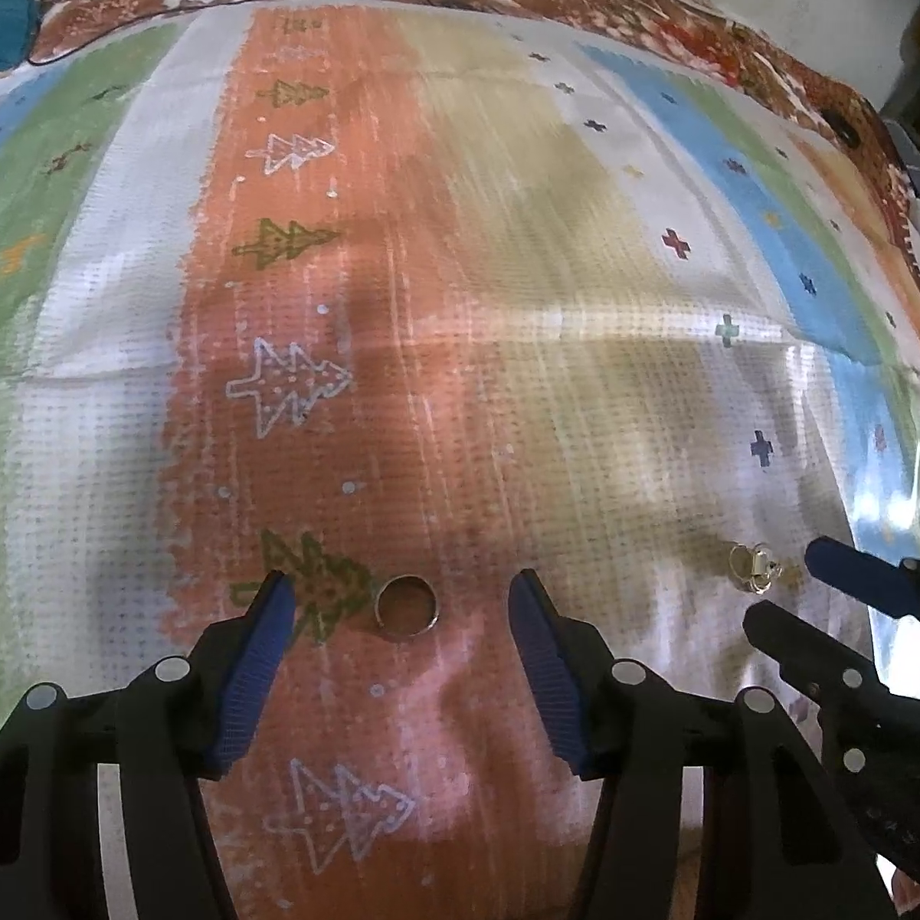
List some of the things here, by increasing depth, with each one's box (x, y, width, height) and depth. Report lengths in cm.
gold metal ring: [374, 574, 66, 68], 13.4 cm
gold metal ring: [728, 544, 54, 51], 14.5 cm

